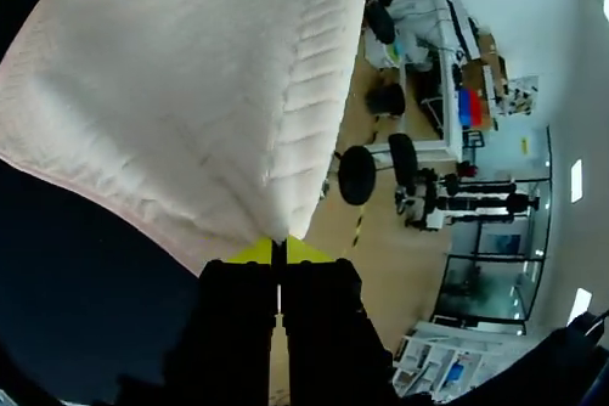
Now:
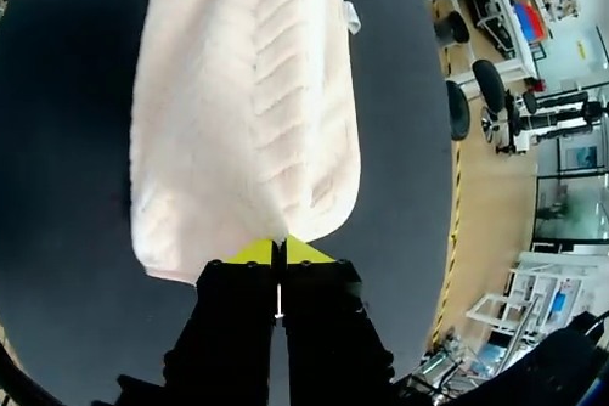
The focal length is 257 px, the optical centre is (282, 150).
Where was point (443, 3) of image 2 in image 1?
[390, 73]
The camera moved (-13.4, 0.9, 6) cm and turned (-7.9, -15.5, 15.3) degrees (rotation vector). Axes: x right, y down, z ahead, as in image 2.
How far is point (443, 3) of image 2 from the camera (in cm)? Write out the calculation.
Same point in image 1: (390, 73)
Lens distortion: too large to triangulate
Depth by eye ~ 143.9 cm
